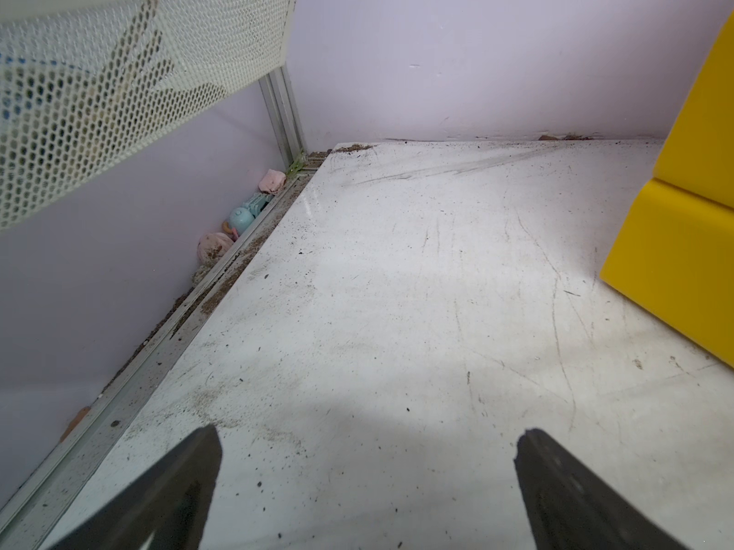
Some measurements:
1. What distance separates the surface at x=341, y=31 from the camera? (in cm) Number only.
37.1
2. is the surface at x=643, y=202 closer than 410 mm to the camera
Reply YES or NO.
YES.
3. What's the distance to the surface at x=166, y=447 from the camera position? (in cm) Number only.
18.9
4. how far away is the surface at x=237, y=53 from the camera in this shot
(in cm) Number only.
19.3
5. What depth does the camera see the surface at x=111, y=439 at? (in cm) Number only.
21.2
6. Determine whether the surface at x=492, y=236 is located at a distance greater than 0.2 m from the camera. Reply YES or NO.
YES.
